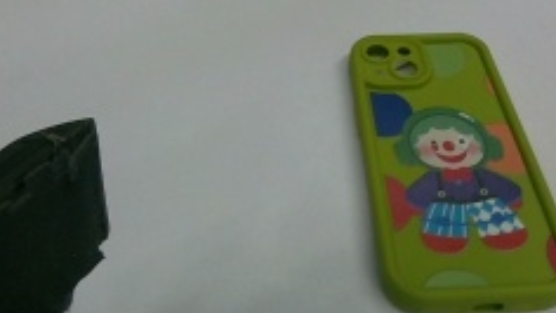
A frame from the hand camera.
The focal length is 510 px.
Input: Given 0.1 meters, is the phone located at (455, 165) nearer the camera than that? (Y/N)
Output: N
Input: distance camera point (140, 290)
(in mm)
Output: Close to 208 millimeters.
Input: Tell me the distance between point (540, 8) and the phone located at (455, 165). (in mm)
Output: The distance is about 153 millimeters.
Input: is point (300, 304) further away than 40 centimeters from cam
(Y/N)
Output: N
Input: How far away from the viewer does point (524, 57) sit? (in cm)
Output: Roughly 27.8 centimeters from the viewpoint.
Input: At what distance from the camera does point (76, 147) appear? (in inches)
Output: Maybe 3.2 inches.
